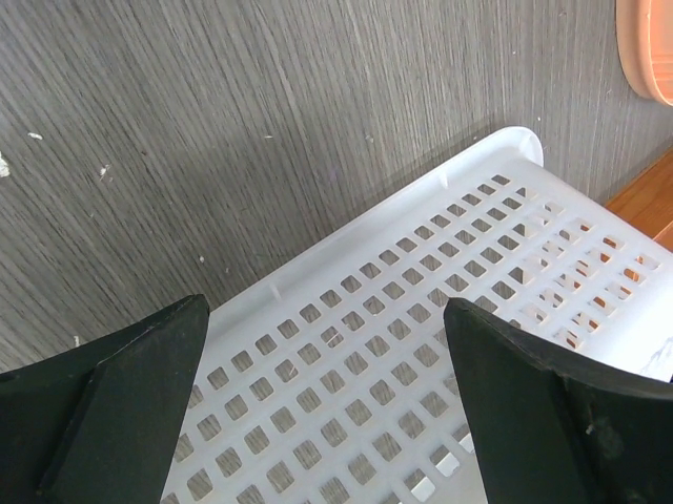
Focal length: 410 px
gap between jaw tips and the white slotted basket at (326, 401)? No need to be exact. about 3 centimeters
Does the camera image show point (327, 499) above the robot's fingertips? no
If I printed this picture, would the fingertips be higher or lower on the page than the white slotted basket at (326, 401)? higher
